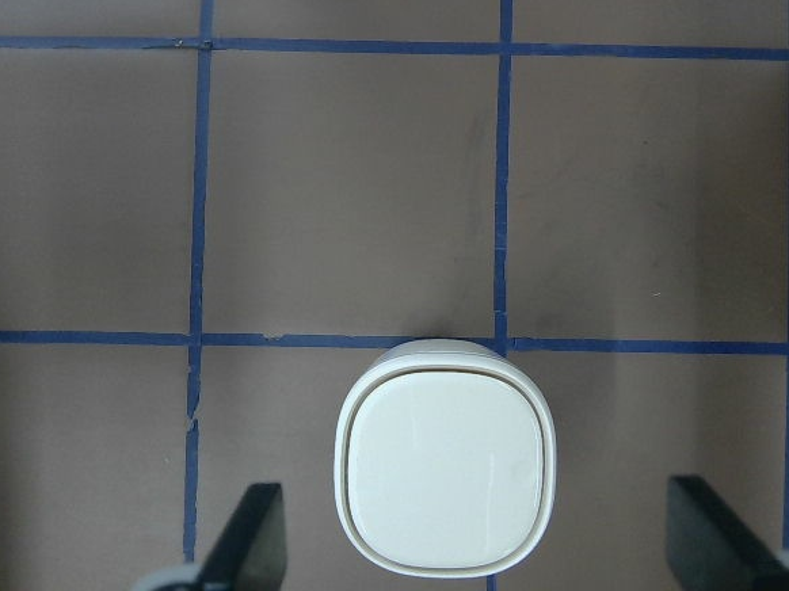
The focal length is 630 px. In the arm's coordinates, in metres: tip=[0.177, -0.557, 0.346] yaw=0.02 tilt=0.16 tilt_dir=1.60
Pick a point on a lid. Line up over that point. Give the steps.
Lid: at (443, 452)
Spot straight below the gripper: (448, 389)
Error right in the picture ~ -0.004 m
Error up in the picture ~ -0.037 m
Picture right, in the arm's axes = (cos(yaw), sin(yaw)) = (cos(0.02), sin(0.02)) = (1.000, 0.020)
Picture up, in the arm's axes = (-sin(yaw), cos(yaw)) = (-0.020, 1.000)
Move = error right * picture right + error up * picture up = -0.004 * (1.000, 0.020) + (-0.037) * (-0.020, 1.000) = (-0.003, -0.037) m
Target = tip + move = (0.177, -0.557) + (-0.003, -0.037) = (0.174, -0.594) m
Length of the move = sqrt((-0.003)**2 + (-0.037)**2) = 0.037 m
Lined up before moving (within 0.02 m)? 0.037 >= 0.02, so no
